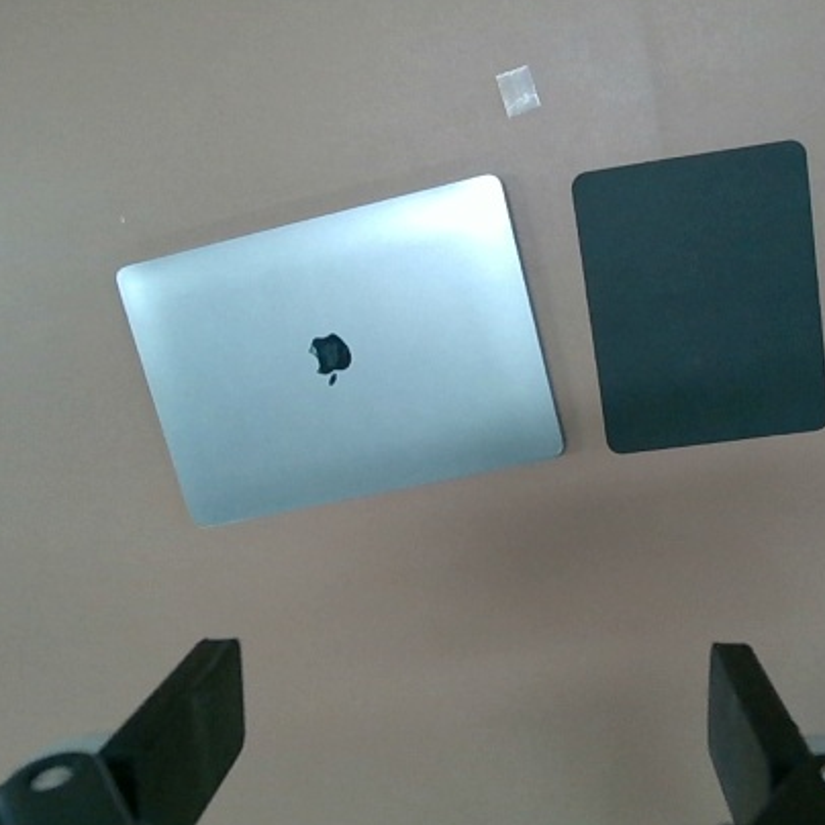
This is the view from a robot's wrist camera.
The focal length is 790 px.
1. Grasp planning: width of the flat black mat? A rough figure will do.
~16 cm.
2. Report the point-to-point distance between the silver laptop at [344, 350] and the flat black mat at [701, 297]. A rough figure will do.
~26 cm.
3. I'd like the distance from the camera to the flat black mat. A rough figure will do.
~56 cm.
